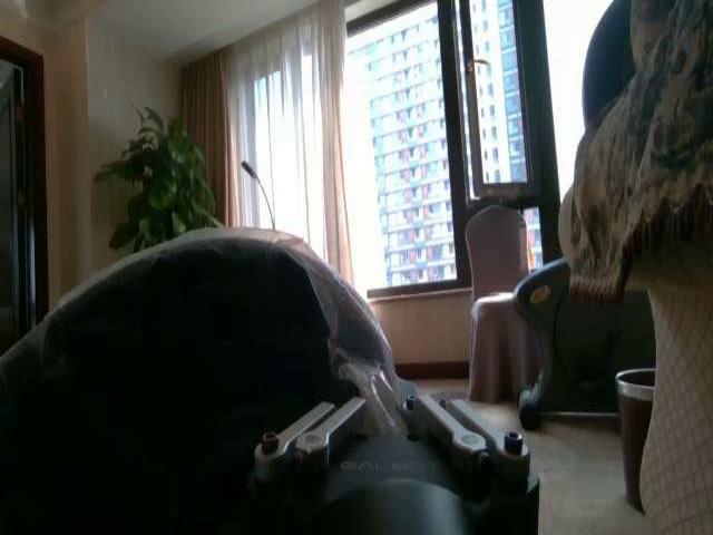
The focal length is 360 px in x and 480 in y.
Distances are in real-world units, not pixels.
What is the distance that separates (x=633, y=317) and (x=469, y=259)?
1.08 metres

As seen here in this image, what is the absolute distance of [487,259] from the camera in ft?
7.96

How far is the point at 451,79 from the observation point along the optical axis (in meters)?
2.77

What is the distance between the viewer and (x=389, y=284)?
114.72 inches

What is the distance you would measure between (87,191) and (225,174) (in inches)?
39.89

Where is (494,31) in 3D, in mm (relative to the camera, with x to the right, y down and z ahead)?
(974, -1322, 2607)

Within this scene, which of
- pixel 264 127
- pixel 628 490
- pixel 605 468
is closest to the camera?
pixel 628 490

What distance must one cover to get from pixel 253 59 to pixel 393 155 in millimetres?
1488

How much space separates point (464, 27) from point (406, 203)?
1013 mm

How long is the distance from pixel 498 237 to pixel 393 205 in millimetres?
850

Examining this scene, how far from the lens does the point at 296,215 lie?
9.914ft

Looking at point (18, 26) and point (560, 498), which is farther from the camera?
point (18, 26)

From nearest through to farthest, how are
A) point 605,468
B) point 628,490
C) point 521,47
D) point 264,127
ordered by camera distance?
1. point 628,490
2. point 605,468
3. point 521,47
4. point 264,127

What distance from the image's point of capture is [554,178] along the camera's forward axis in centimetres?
247.1

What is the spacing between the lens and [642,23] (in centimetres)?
60.2

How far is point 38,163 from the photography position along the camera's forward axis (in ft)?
8.76

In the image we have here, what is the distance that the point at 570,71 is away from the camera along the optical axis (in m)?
2.45

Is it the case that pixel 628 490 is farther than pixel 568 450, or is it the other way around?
pixel 568 450

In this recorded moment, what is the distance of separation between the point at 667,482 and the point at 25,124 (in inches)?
149.49

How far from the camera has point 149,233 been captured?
2495 millimetres

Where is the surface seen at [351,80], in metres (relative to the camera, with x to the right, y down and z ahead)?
(-0.066, -1.242, 3.081)

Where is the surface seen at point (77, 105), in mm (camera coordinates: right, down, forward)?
(-2055, -934, 2634)

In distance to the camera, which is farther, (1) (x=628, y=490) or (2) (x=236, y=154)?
(2) (x=236, y=154)
